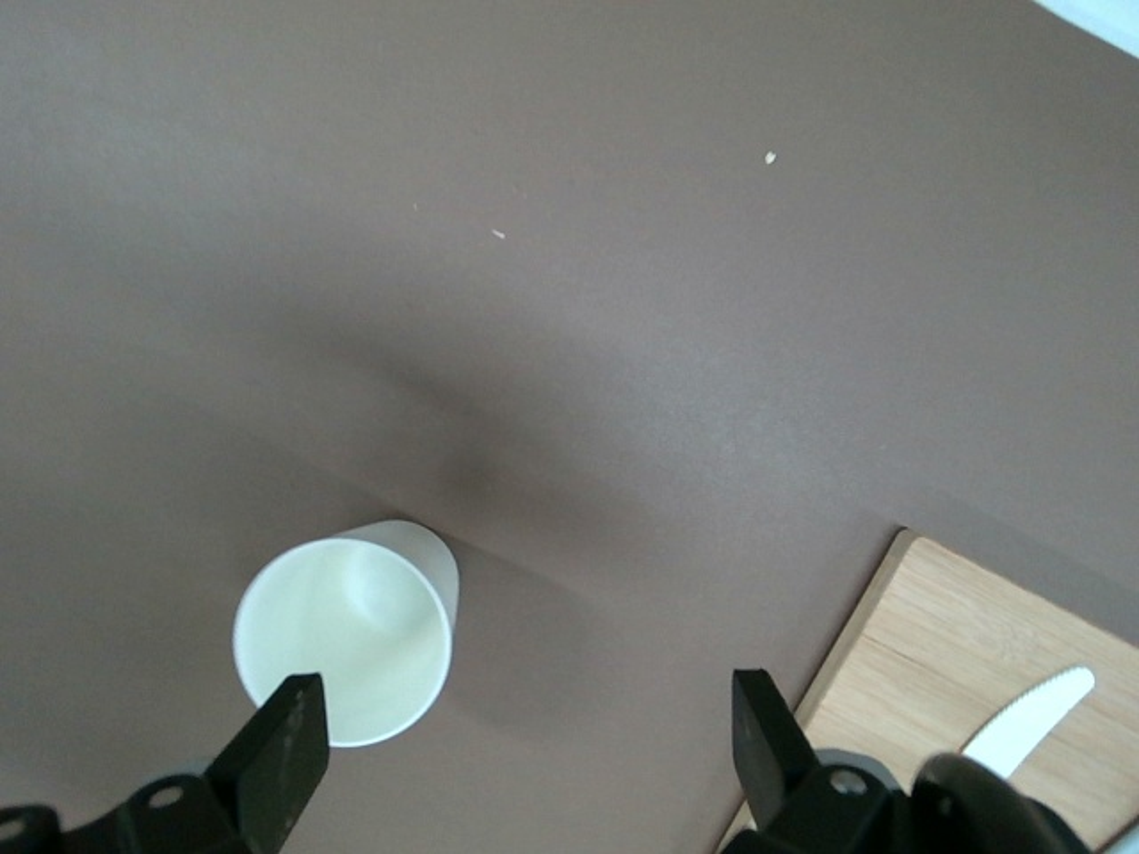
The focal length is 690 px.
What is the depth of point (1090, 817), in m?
0.308
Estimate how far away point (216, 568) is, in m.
0.316
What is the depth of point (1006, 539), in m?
0.311
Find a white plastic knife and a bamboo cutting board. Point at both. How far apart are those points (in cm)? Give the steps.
White plastic knife: pixel (1036, 717), depth ≈ 30.2 cm
Bamboo cutting board: pixel (953, 650), depth ≈ 30.0 cm
Gap in the image plane ≈ 4.9 cm
Depth gap = 30.2 − 30.0 = 0.2 cm
Distance = √(gap in the image plane² + depth gap²) = √(4.9² + 0.2²) = 4.9 cm
